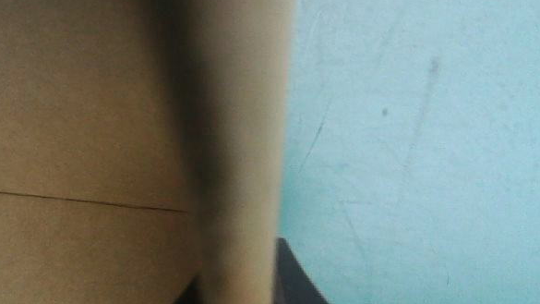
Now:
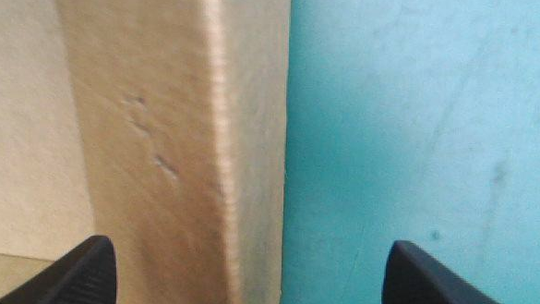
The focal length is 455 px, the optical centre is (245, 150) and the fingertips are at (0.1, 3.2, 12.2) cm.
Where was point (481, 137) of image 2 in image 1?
[422, 37]
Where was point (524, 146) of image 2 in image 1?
[453, 46]
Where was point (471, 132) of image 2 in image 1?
[415, 32]
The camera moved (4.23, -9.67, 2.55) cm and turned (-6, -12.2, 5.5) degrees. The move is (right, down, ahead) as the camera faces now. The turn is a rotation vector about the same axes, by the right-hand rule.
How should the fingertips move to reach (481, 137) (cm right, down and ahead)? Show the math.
Same point in image 1: (422, 37)
Lens distortion: small
Corrected for the turn = (422, 37) rotated by (6, 12.2, -5.5) degrees = (538, -56)
Disparity in y = -56 - 137 = -193 px
Pixels from centre = -56 - 150 = -206 px
Depth = (focal length × move down - pixels from centre × move ahead) / disparity = (455 × (-9.67) - (-206) × 2.55) / (-193) = (-4399.85 - (-525.3)) / (-193) = -3874.55 / (-193) = 20.1 cm
Right of the camera = (x - centre x) × depth / focal length = (481 - 245) × 20.1 / 455 = 10.4 cm
Down from the camera = (y - centre y) × depth / focal length = (137 - 150) × 20.1 / 455 = -0.6 cm
From the fingertips = (right, down, depth) - fingertips = (10.4, -0.6, 20.1) - (0.1, 3.2, 12.2) = (10.3, -3.8, 7.9) cm
Between the fingers? no
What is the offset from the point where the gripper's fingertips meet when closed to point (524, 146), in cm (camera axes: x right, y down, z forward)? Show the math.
Same point in image 1: (453, 46)
Lens distortion: small
Corrected for the turn = (453, 46) rotated by (6, 12.2, -5.5) degrees = (579, -52)
Disparity in y = -52 - 146 = -198 px
Pixels from centre = -52 - 150 = -202 px
Depth = (focal length × move down - pixels from centre × move ahead) / disparity = (455 × (-9.67) - (-202) × 2.55) / (-198) = (-4399.85 - (-515.1)) / (-198) = -3884.75 / (-198) = 19.6 cm
Right of the camera = (x - centre x) × depth / focal length = (524 - 245) × 19.6 / 455 = 12.0 cm
Down from the camera = (y - centre y) × depth / focal length = (146 - 150) × 19.6 / 455 = -0.2 cm
From the fingertips = (right, down, depth) - fingertips = (12.0, -0.2, 19.6) - (0.1, 3.2, 12.2) = (11.9, -3.4, 7.4) cm
Between the fingers? no
